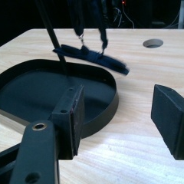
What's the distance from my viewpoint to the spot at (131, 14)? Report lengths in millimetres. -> About 1803 millimetres
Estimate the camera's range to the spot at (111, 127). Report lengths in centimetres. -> About 24.8 centimetres
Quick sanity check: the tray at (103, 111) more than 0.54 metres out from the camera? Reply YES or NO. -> NO
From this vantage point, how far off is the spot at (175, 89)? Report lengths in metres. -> About 0.274 metres
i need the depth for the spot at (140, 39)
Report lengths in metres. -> About 0.434 metres
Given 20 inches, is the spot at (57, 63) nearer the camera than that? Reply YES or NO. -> YES
